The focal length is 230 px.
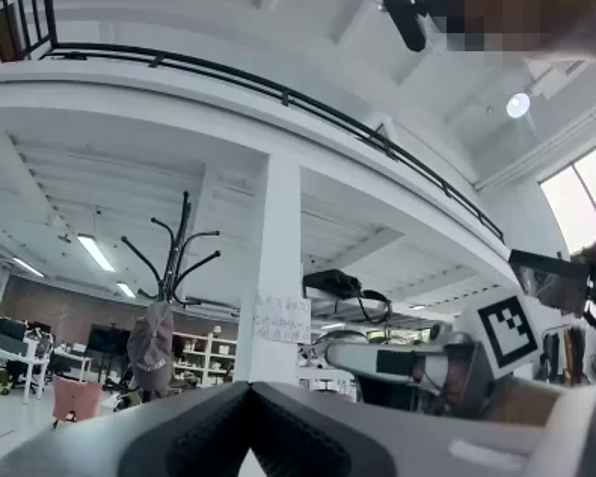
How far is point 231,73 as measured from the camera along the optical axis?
1944 mm

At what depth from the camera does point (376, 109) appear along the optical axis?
141.30 inches

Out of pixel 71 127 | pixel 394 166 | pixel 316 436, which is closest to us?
pixel 316 436

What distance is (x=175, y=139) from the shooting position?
118.7 cm

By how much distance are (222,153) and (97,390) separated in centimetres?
309.0

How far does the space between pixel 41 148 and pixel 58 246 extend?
7.778ft

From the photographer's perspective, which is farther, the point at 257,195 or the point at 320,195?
the point at 320,195

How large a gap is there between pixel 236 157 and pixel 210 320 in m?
4.408

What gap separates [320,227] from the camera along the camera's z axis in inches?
96.64

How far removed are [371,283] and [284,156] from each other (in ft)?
9.927

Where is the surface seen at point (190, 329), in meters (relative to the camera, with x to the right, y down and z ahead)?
(-2.312, 2.030, 4.384)

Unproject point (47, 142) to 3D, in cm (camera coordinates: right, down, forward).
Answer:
(-200.9, -90.6, 113.6)

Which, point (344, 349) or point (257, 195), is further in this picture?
point (257, 195)

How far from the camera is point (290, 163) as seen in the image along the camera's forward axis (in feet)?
4.614

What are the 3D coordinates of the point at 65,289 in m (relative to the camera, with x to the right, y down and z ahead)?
(-4.789, 0.975, 3.126)

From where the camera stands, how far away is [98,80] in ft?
3.137

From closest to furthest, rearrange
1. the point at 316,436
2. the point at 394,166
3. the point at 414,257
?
the point at 316,436 < the point at 394,166 < the point at 414,257

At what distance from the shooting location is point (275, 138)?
4.782 ft

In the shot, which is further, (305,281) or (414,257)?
(414,257)

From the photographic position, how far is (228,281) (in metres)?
3.660

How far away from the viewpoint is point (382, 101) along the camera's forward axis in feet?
11.500

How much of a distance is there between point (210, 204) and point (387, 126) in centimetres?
313.0

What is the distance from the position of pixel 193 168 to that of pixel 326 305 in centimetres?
144.1
